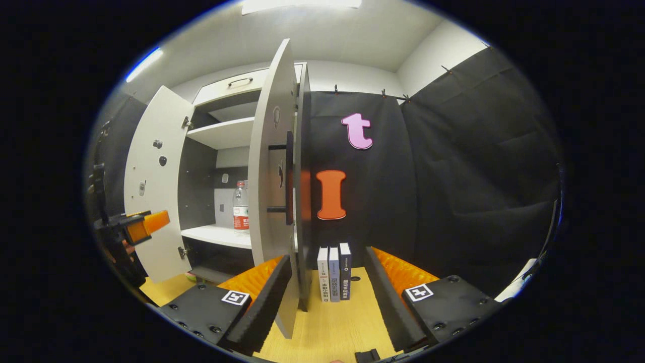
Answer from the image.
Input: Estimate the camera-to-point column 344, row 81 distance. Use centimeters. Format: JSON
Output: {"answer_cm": 140.0}
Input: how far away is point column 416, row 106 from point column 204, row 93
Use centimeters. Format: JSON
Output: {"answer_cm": 129.8}
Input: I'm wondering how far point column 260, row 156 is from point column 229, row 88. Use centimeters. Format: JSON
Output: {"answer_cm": 57.1}
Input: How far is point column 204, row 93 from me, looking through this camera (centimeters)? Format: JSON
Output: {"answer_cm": 46.4}
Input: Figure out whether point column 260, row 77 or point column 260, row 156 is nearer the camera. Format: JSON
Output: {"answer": "point column 260, row 156"}
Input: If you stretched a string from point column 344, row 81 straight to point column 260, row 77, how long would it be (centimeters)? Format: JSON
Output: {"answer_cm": 132.1}
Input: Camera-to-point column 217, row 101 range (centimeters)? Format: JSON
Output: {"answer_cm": 48.0}
